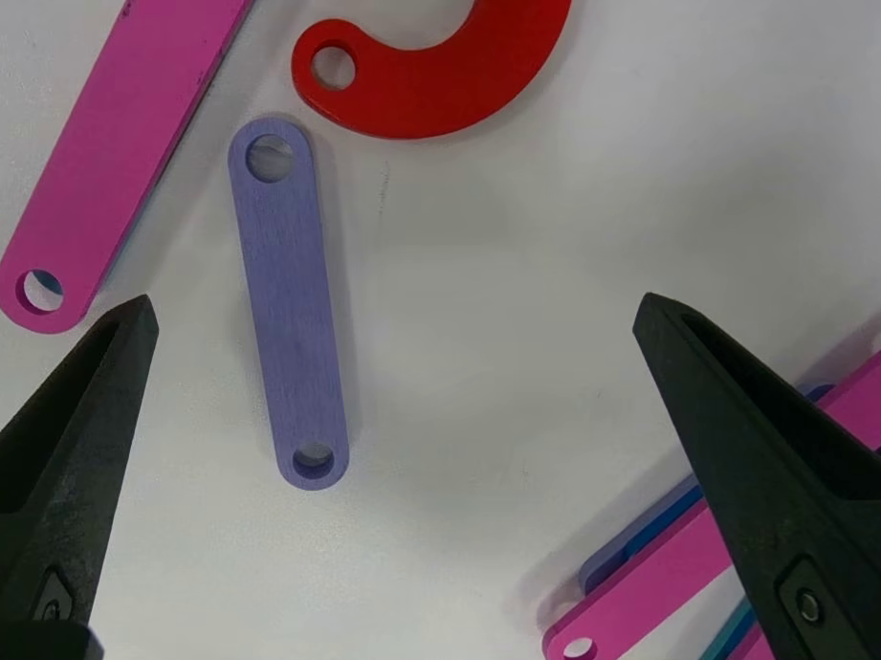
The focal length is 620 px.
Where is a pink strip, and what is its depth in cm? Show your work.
Position in the image: (116, 158)
Opposite edges: (65, 125), (160, 175)
Size in pixels = √((160 − 65)² + (175 − 125)²) = 107 px
Physical size ≈ 2.1 cm
Depth = focal length × physical size ÷ size in pixels = 620 × 2.1 ÷ 107 = 12.2 cm
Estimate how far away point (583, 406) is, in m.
0.161
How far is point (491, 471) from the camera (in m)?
0.163
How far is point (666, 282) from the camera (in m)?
0.154
